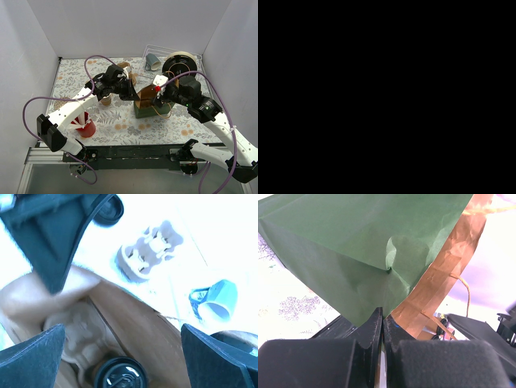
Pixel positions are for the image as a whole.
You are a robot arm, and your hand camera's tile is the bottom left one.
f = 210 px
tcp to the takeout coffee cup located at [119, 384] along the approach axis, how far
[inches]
About 1.4 in
